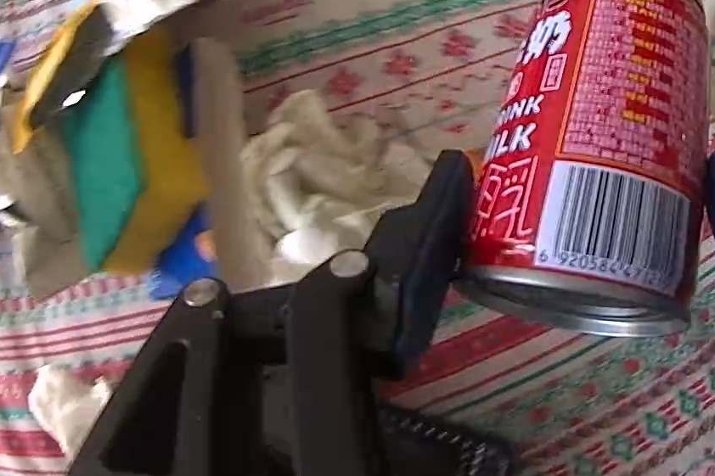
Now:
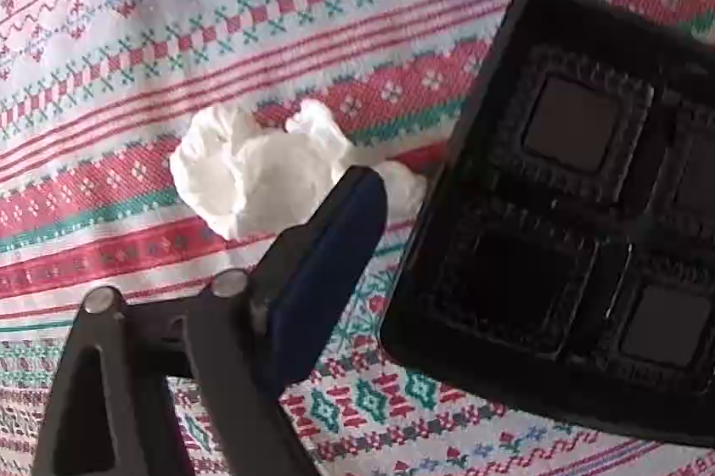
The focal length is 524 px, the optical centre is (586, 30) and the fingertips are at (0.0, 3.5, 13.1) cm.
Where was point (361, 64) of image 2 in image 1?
[137, 347]
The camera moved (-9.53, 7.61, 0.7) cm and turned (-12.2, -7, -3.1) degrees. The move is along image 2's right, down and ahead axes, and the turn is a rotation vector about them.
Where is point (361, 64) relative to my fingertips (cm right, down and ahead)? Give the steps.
In image 1: (137, 347)
Lens distortion: too large to triangulate
Depth by eye: about 15.4 cm
Right of the camera: about -7.1 cm
Down from the camera: about 1.1 cm
From the fingertips = (right, down, depth) - fingertips = (-7.1, 1.1, 15.4) - (0.0, 3.5, 13.1) = (-7.1, -2.4, 2.3) cm
Between the fingers? no
